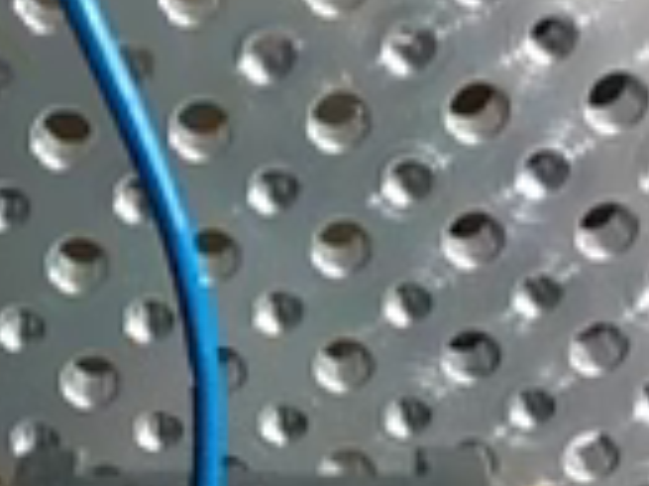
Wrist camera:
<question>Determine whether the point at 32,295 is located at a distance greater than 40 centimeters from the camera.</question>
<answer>nope</answer>
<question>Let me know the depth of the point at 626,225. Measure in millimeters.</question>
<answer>232 millimeters</answer>
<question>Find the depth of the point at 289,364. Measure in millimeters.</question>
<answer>233 millimeters</answer>
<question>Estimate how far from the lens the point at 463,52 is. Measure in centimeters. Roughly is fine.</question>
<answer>22 centimeters</answer>
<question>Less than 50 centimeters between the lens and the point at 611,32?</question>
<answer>yep</answer>
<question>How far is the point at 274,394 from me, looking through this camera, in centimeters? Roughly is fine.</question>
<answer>23 centimeters</answer>
